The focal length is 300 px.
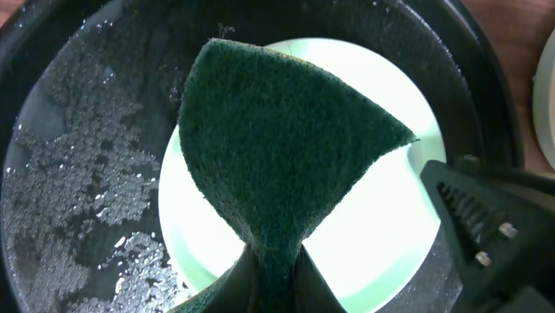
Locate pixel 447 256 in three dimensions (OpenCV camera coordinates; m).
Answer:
(0.133, 0.079, 0.236)

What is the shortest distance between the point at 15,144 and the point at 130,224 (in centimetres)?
7.3

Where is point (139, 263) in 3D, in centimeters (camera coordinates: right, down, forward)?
(-8.4, 6.5, 18.1)

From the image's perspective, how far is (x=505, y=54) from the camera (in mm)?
234

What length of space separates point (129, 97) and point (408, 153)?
18.3 cm

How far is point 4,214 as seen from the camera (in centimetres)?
16.1

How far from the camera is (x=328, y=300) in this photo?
0.200 ft

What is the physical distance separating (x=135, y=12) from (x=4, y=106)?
0.08 m

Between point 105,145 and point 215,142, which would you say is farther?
point 105,145

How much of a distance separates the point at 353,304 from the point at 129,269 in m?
0.15

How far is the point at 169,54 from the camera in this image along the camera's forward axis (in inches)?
6.72

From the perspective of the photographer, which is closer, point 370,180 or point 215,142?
point 215,142

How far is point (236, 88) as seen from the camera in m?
0.08

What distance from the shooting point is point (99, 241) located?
173 mm

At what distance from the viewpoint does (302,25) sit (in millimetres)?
187

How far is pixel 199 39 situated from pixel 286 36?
5.3cm

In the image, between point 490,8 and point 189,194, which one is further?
point 490,8

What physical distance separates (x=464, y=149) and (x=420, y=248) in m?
0.08

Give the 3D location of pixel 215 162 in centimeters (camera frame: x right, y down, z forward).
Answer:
(-1.7, 0.2, 8.2)

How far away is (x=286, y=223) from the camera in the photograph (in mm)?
79

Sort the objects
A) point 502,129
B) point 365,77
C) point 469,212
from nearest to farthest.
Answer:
point 469,212 → point 365,77 → point 502,129

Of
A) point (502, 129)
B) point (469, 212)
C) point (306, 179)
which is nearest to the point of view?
point (306, 179)

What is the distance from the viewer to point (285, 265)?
0.08 meters
